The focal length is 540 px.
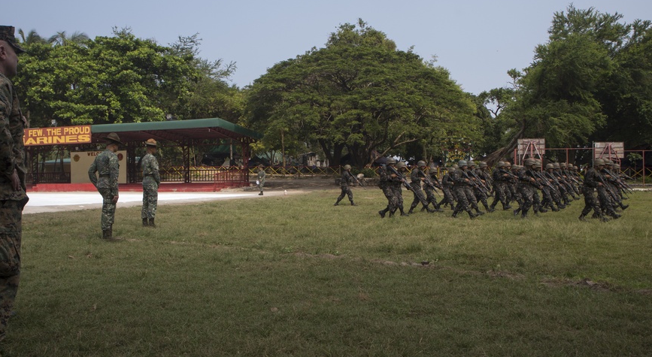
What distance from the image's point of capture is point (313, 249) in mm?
8315

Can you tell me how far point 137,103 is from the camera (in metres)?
36.3

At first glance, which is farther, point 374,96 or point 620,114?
point 620,114

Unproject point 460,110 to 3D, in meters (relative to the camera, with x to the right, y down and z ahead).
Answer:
(7.93, -3.99, 32.27)

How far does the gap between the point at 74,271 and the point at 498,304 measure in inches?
191

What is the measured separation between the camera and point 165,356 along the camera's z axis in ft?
11.8

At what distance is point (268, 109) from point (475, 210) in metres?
21.7

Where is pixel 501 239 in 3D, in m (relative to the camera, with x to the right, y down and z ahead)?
(2.94, 1.03, 9.18)

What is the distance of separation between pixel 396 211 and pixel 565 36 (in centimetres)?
3297

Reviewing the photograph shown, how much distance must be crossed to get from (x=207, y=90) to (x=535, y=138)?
92.1 feet

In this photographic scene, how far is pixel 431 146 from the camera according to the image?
38.7m

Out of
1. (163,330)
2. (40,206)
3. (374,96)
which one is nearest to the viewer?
(163,330)

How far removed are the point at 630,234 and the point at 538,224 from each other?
1.71 meters

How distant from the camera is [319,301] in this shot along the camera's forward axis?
5.10 m

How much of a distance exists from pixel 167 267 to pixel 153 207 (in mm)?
4774

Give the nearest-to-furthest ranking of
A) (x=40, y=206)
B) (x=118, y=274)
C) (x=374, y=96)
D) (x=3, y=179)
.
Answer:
(x=3, y=179), (x=118, y=274), (x=40, y=206), (x=374, y=96)

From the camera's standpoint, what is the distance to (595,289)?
18.4ft

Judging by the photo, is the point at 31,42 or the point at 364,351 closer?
the point at 364,351

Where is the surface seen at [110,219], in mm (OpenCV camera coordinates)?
(-3739, 716, 9273)

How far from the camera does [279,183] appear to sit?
37.2 metres

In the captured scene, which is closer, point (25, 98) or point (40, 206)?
point (40, 206)

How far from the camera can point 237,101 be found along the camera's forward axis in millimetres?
45032

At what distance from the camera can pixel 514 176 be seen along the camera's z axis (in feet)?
48.3
